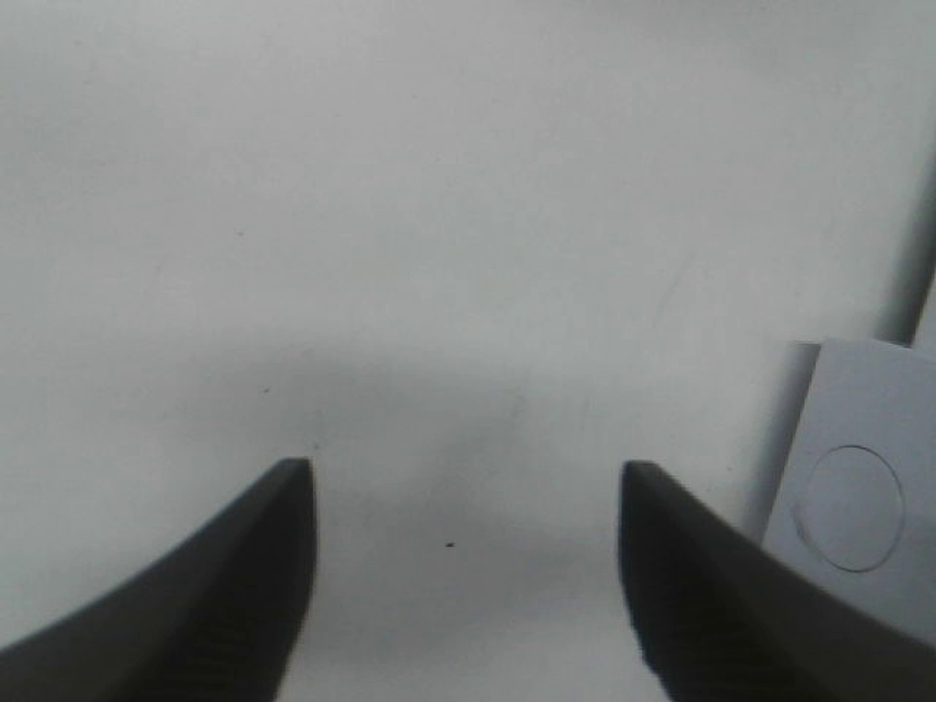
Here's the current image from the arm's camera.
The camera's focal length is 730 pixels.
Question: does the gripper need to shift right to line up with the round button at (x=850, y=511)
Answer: yes

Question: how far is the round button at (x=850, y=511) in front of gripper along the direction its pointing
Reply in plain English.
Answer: Only counting the approach direction, the round button at (x=850, y=511) is forward of the fingertip plane by 7.4 centimetres.

